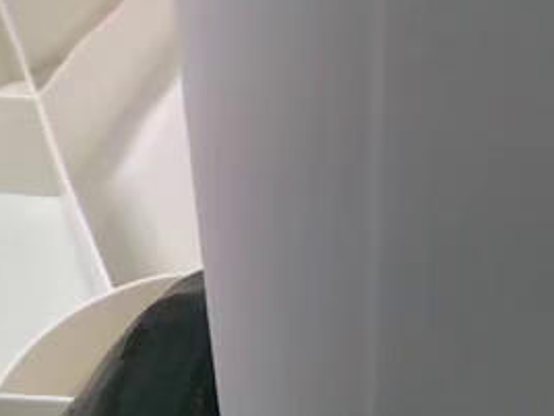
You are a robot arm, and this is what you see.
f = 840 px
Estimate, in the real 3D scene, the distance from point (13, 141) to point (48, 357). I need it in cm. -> 10.6 centimetres.
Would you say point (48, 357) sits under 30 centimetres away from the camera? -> Yes.
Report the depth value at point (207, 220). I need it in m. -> 0.056 metres.
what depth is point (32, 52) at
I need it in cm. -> 31.6 centimetres.
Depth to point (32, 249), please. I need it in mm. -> 240 millimetres.
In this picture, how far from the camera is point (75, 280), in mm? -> 228 millimetres.
